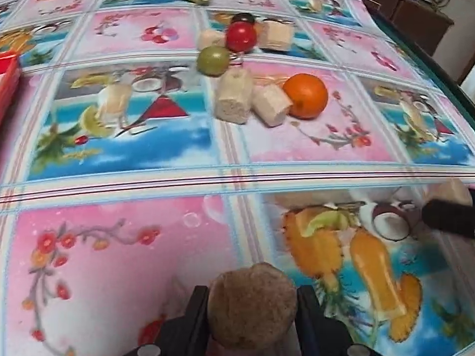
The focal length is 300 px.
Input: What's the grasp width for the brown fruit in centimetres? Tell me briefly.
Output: Something like 3.1 centimeters.
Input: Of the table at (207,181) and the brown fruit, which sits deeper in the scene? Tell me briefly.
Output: Looks like the table.
